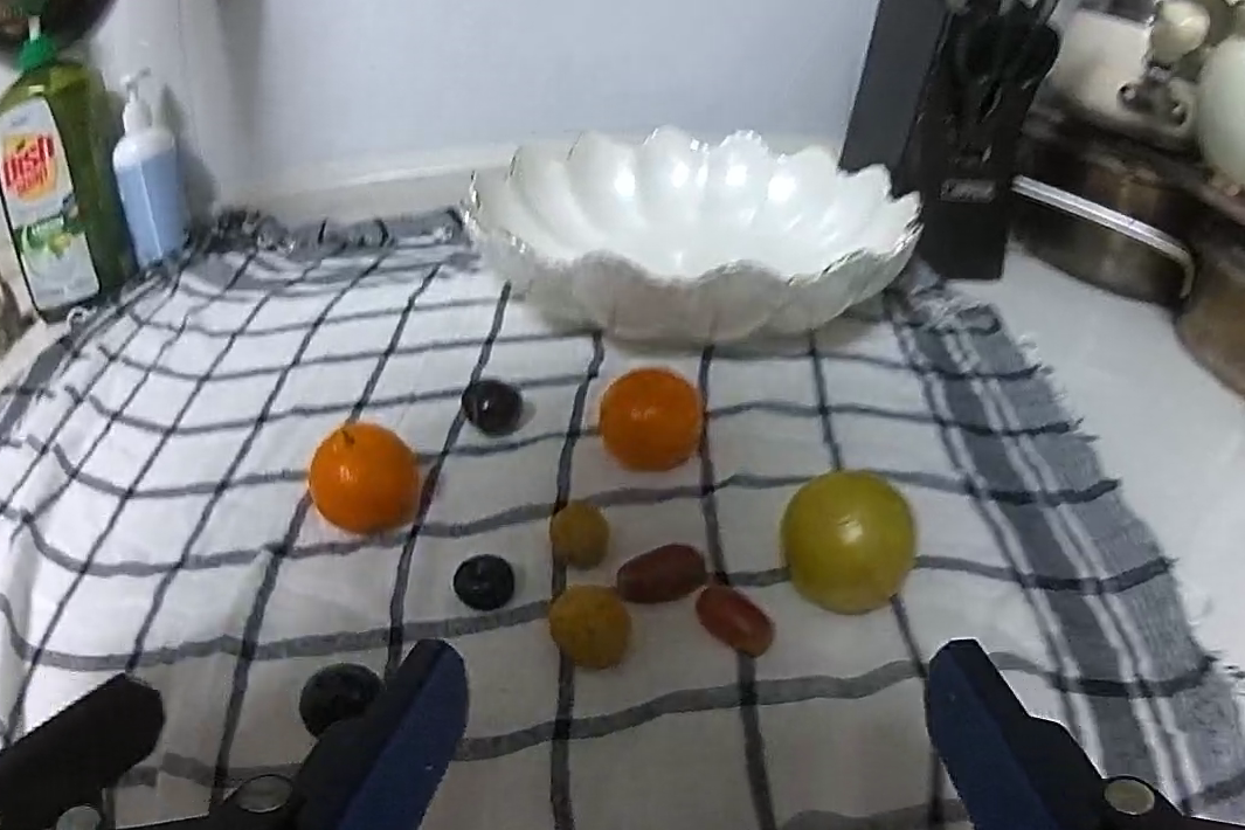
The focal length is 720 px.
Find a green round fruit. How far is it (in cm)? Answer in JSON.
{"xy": [845, 537], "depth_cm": 23.1}
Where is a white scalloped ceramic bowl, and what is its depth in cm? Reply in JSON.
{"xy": [663, 241], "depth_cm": 50.8}
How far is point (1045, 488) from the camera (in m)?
0.307
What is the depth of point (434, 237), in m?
0.528
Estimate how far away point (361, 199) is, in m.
0.547
